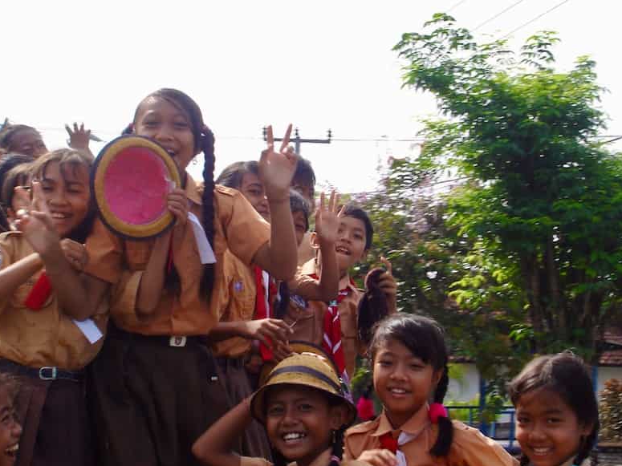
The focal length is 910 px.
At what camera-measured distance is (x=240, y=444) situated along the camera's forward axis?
12.5ft

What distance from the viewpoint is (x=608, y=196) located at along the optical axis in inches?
321

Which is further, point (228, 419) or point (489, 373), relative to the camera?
point (489, 373)

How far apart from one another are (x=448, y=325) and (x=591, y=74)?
8.87 feet

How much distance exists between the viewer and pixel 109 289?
3575 millimetres

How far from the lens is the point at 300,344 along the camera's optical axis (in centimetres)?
406

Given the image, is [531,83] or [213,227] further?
[531,83]

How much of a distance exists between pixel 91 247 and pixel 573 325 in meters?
6.10

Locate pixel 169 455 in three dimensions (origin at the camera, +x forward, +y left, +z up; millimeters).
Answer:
(3500, 545, -861)

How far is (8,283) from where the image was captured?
3228 millimetres

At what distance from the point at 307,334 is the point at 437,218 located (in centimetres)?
461

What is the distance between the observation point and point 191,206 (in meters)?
3.65

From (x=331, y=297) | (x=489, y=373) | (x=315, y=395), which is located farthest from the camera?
(x=489, y=373)

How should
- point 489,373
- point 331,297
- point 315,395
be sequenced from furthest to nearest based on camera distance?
point 489,373
point 331,297
point 315,395

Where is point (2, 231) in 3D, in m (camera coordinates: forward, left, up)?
(3.88, 1.32, 0.01)

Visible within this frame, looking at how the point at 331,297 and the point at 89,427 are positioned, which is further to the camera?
the point at 331,297

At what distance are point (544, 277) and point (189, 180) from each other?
570 cm

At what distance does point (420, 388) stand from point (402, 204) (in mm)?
5899

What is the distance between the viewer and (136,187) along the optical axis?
3494mm

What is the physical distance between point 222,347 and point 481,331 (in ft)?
15.6

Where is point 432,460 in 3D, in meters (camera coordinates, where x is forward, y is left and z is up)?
(3.33, -0.44, -0.83)

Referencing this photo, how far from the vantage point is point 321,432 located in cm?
316

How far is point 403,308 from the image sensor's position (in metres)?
8.59
